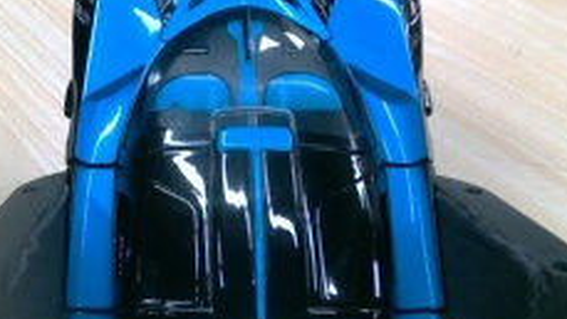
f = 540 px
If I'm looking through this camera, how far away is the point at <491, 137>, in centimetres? 23.7 cm.
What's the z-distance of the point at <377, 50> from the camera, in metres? 0.089 m.
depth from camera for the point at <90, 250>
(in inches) 3.0 in.
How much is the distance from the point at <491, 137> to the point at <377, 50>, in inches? 6.4 in.
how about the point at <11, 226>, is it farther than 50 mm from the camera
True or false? True.
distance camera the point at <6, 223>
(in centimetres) 6.8 cm.
